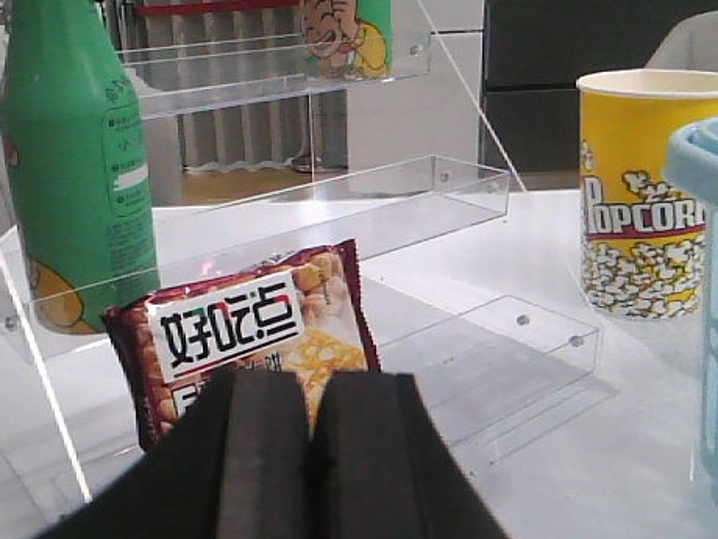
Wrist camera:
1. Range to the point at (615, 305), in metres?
0.617 metres
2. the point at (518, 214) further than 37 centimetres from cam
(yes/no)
Yes
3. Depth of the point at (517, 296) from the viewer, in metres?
0.663 metres
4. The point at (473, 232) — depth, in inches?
32.2 inches
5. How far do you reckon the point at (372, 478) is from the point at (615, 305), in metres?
0.566 metres
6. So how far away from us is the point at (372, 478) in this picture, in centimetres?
8.7 centimetres
